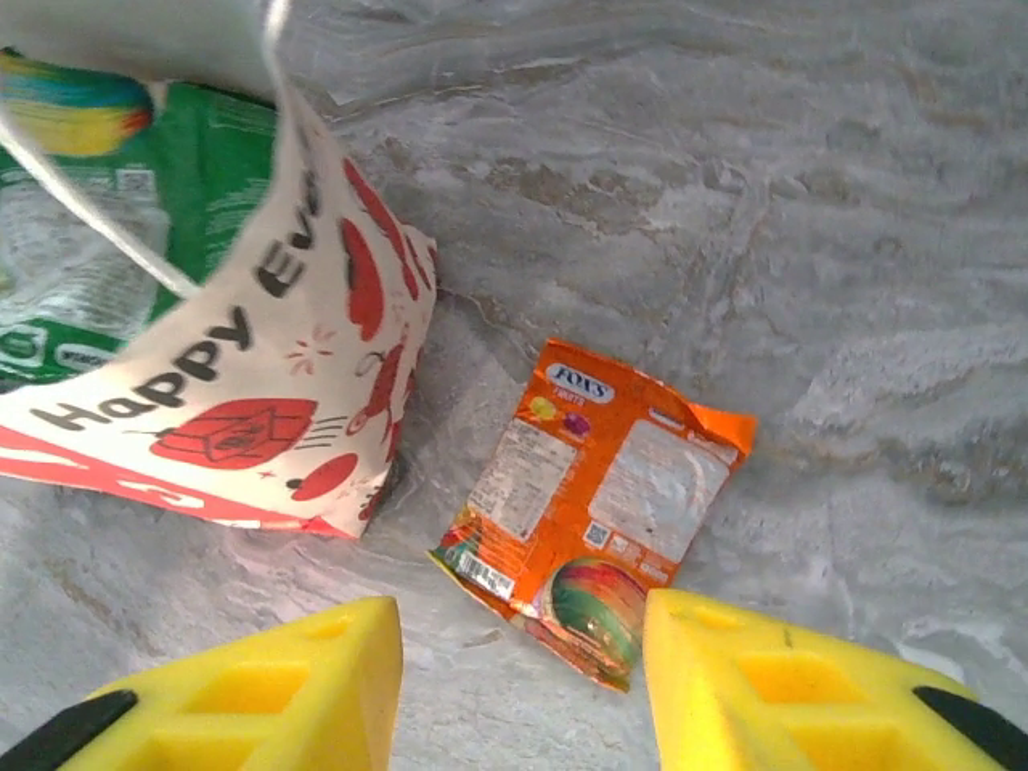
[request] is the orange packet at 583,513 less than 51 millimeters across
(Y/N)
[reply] N
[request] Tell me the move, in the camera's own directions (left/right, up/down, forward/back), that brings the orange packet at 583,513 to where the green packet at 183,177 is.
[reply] left by 166 millimeters / up by 151 millimeters / back by 102 millimeters
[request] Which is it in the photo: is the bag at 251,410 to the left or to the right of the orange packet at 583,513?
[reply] left
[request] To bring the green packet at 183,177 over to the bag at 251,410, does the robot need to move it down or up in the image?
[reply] down
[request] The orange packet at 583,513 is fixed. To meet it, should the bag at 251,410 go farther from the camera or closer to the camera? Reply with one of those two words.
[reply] farther
